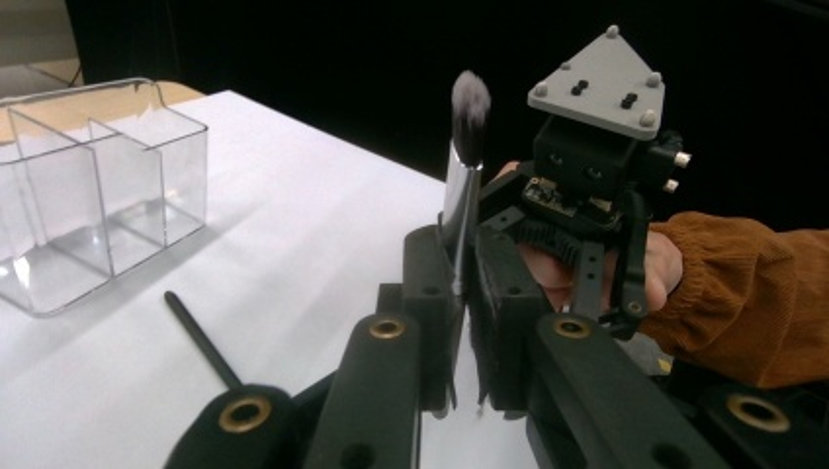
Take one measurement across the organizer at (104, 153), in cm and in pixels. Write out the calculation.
True span ≈ 12.9 cm
Edge pixels: (103, 85), (103, 284)
Span in pixels = 284 - 85 = 199 px
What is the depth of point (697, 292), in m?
0.267
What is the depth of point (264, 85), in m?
1.040
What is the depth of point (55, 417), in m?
0.204
